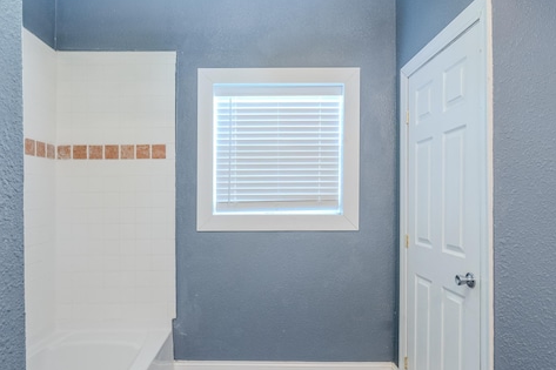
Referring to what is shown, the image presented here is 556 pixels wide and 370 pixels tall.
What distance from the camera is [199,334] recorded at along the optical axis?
2364 millimetres

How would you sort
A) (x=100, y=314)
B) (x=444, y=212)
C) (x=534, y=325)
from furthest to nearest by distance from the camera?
1. (x=100, y=314)
2. (x=444, y=212)
3. (x=534, y=325)

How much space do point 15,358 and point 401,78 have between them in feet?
7.85

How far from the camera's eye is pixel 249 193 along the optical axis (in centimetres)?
247

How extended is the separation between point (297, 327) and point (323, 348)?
0.74ft

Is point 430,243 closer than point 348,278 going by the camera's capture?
Yes

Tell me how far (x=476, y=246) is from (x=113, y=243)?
2.11 m

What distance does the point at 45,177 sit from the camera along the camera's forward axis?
2.20 metres

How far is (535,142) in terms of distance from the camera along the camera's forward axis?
1440 mm

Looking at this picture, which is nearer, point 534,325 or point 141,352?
point 534,325

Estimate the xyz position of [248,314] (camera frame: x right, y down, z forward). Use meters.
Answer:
(-0.20, 0.88, 2.40)

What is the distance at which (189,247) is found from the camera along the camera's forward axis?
240 centimetres

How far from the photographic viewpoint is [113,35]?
243cm

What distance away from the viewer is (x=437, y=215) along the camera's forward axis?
1884mm

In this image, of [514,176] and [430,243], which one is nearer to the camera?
[514,176]

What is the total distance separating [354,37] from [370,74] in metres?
0.28

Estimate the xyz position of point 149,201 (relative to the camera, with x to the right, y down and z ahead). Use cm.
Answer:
(-87, 11, 238)

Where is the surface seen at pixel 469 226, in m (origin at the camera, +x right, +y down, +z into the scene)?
(0.82, 0.18, 1.59)

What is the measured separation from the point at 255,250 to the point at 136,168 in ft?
3.19

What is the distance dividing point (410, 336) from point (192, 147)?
1.83 m

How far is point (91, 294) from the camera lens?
7.62 feet

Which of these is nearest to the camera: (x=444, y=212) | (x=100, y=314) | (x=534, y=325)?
(x=534, y=325)

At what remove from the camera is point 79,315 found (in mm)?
2304
